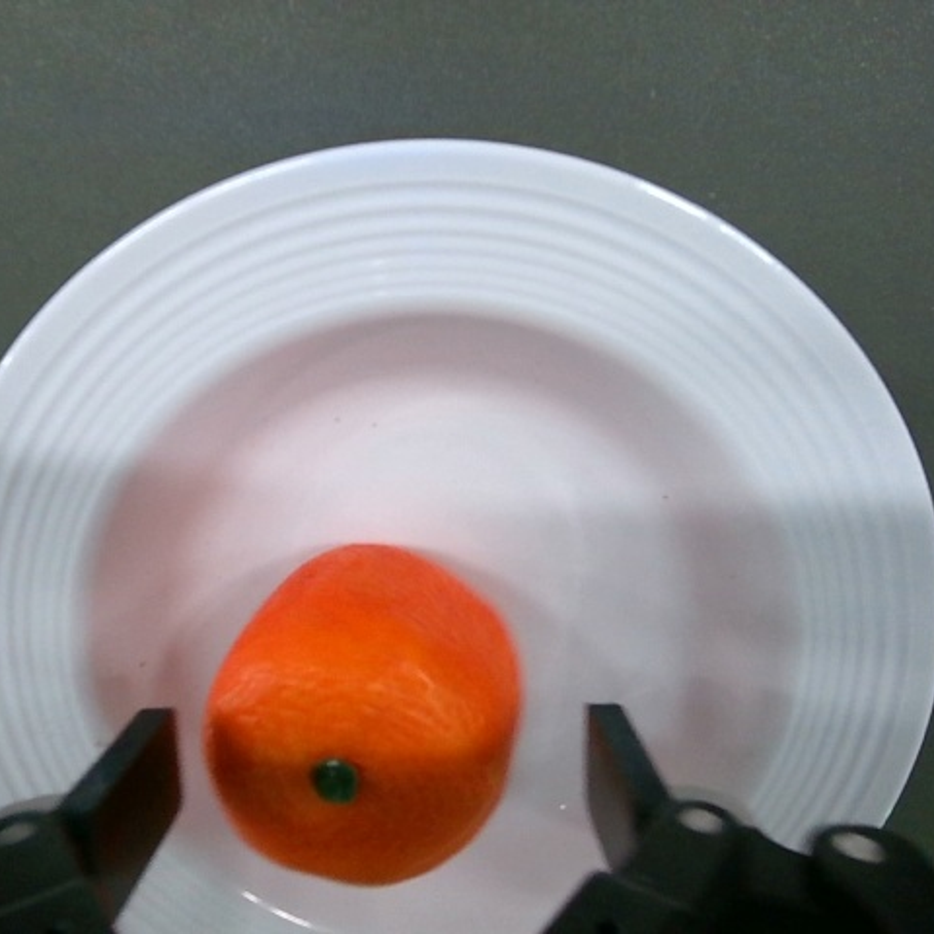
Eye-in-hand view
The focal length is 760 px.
**What left-right shift would put the TCP in line with the glossy white ridged-rim plate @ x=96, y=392? Answer in a sentence.**
The lateral shift required before the jaws line up with the glossy white ridged-rim plate is 5.9 cm to the left.

**In this picture, how far from the camera is the small round bright-orange fruit? Answer in a sentence.**
The estimated depth of the small round bright-orange fruit from the camera is 13.6 cm.

**In the eye-in-hand camera, how far vertically is the small round bright-orange fruit from the gripper's approach line? Answer in a sentence.**
In the wrist view, the vertical jog that puts the tool tip in line with the small round bright-orange fruit is 1.8 cm up.

